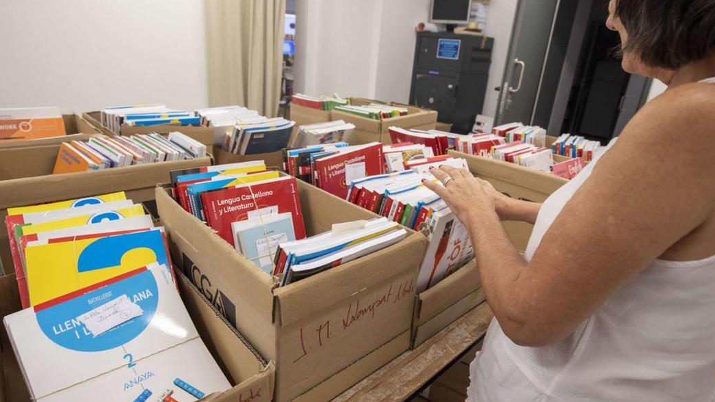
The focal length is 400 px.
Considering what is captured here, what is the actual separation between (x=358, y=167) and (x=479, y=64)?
335cm

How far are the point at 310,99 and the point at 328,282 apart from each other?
2.03 m

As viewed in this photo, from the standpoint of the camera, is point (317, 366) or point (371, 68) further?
point (371, 68)

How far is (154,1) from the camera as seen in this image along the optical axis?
2736mm

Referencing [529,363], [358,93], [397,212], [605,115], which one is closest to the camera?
[529,363]

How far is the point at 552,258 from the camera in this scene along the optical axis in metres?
0.53

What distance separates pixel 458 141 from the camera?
175cm

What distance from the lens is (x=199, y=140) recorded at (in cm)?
170

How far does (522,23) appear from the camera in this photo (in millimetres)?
2838

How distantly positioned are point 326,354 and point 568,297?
1.47ft

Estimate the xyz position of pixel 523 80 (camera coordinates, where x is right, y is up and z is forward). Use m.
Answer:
(1.40, 1.02, 3.37)

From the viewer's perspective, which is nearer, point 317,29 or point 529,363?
point 529,363

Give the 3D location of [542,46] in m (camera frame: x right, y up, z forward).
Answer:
(1.58, 1.32, 3.41)

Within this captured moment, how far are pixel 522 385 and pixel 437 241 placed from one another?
35 cm

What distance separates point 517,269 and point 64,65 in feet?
9.93

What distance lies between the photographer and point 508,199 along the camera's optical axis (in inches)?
37.5

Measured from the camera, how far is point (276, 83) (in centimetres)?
343

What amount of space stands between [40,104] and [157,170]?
76.4 inches

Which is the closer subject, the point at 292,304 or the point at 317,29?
the point at 292,304

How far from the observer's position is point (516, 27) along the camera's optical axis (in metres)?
2.82

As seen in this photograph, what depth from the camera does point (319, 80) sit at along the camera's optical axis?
3773 mm

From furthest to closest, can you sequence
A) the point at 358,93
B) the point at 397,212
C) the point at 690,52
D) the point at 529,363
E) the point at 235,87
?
the point at 358,93 > the point at 235,87 > the point at 397,212 > the point at 529,363 > the point at 690,52

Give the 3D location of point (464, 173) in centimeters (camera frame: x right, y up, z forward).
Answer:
(25, 6, 95)
